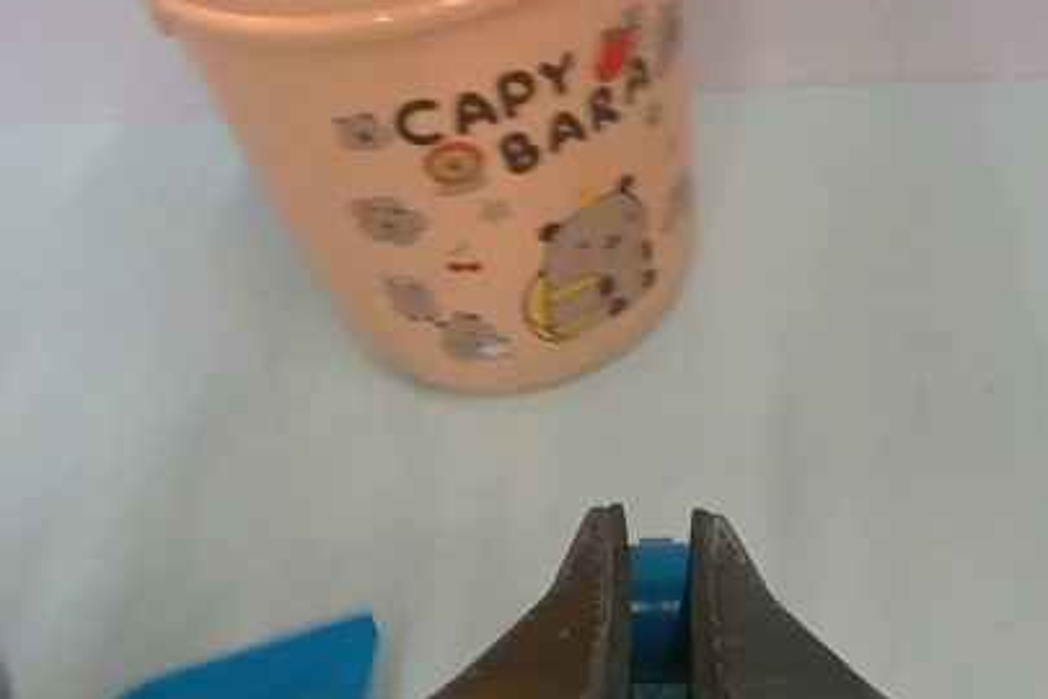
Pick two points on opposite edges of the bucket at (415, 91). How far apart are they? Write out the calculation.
True span ≈ 19.8 cm
Endpoints: (213, 97), (686, 84)
Span in the image = sqrt((686 - 213)^2 + (97 - 84)^2) = 473 px
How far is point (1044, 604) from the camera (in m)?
0.43
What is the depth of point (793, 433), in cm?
50.0
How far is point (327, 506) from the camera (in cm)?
50.6
